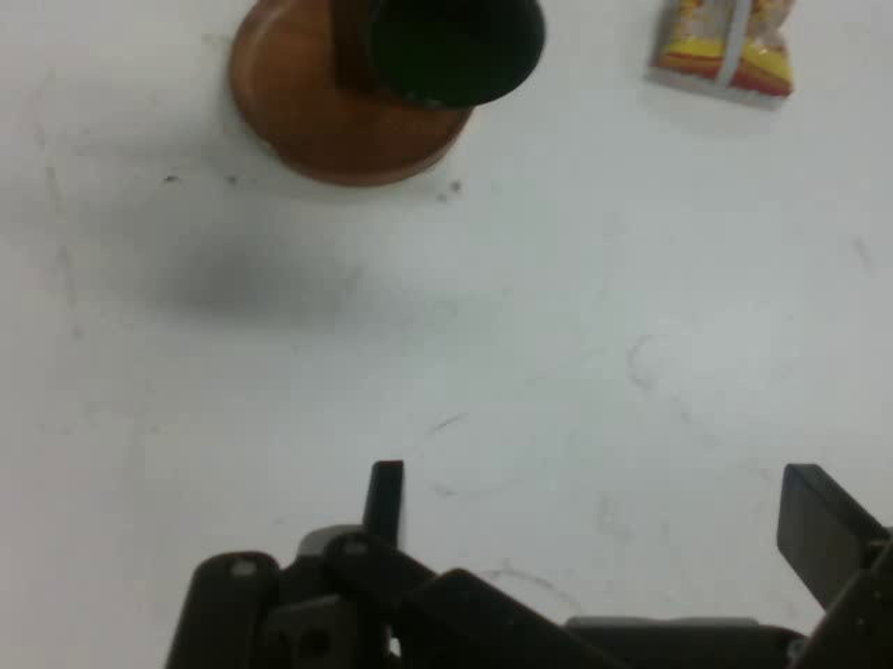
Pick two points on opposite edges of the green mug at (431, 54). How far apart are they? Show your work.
Actual span ~ 8.6 cm
Edges: (370, 54), (542, 54)
Span in pixels = 542 - 370 = 172 px
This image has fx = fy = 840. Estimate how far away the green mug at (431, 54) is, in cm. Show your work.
Depth = focal length * actual span / span in pixels = 840 * 8.6 / 172 = 42.0 cm
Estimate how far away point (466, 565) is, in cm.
43.6
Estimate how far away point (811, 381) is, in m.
0.476
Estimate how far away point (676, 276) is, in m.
0.492
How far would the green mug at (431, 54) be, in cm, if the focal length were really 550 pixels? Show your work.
Depth = focal length * actual span / span in pixels = 550 * 8.6 / 172 = 27.5 cm
